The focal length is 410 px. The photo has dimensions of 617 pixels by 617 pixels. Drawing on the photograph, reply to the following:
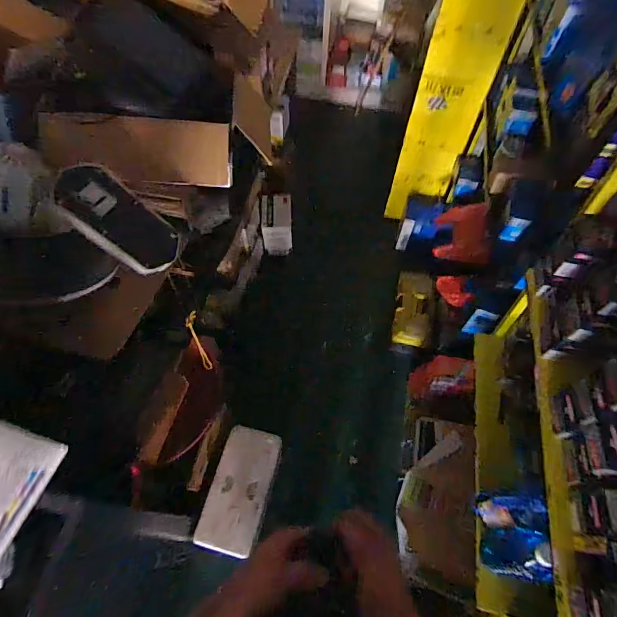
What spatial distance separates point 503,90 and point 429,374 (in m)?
1.136

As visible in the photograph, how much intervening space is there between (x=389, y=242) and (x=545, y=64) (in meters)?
1.322

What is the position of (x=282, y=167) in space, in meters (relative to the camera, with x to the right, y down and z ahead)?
(-0.148, -0.815, 2.390)

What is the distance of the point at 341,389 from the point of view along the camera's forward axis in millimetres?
2210

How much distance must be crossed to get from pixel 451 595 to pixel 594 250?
3.621 ft

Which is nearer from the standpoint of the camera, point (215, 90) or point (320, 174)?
point (215, 90)

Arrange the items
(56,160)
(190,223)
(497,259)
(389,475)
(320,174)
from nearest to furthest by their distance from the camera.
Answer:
(56,160) < (190,223) < (497,259) < (389,475) < (320,174)

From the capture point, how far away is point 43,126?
2.701 ft

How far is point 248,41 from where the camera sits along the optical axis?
114.9 centimetres

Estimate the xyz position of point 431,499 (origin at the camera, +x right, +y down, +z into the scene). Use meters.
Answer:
(0.427, 0.667, 1.442)

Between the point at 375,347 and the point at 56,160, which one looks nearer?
the point at 56,160

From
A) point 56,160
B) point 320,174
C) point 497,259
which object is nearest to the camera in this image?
point 56,160

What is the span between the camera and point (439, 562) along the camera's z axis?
133.6cm

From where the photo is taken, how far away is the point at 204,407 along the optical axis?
4.685 feet

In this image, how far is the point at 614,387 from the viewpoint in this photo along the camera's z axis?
2.286ft

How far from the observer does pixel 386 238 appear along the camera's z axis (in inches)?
95.08

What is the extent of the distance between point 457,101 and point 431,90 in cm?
12.6

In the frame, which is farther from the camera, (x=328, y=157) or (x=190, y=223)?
(x=328, y=157)

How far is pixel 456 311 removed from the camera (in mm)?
1673

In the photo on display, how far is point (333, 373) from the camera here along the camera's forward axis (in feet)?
7.327

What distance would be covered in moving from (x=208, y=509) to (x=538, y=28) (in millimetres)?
1841

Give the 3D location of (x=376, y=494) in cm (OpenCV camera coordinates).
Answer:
(33.7, 92.4, 205.4)

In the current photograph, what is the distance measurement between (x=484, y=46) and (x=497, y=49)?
4.9 cm
